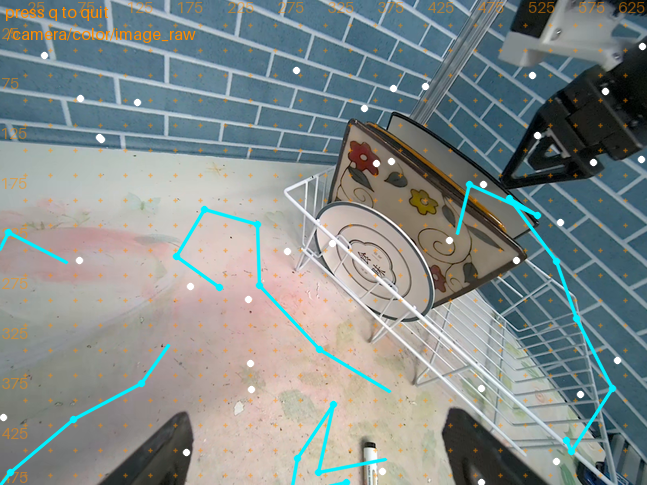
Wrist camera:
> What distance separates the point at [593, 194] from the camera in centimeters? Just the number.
48.7
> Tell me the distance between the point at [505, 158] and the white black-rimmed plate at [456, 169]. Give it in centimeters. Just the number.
33.5
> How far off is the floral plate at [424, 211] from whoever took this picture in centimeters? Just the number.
30.8
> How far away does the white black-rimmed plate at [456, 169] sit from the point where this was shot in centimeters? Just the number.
34.3
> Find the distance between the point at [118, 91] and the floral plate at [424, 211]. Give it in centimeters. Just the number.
45.1
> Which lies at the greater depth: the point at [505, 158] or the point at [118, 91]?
point at [505, 158]
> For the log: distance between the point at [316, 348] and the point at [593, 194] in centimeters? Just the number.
53.4
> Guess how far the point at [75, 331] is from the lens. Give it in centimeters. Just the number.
25.2
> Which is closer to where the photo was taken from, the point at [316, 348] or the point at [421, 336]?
point at [316, 348]
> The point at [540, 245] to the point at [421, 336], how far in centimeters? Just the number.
32.2
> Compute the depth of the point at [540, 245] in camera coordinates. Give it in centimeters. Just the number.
54.7
